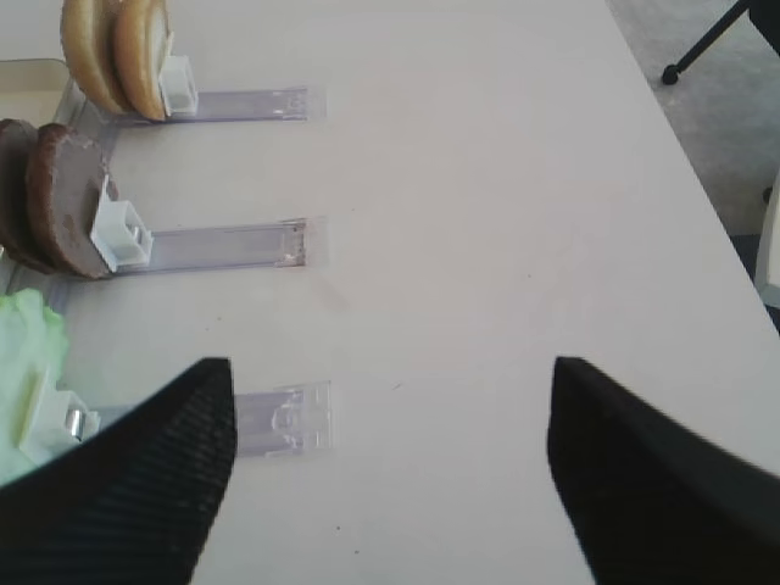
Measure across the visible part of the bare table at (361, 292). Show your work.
True span ≈ 39.2 cm
Edge pixels: (73, 292), (753, 292)
Apparent span = 753 − 73 = 680 px
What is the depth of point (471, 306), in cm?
33.9
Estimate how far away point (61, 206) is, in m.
0.28
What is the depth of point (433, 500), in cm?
27.6
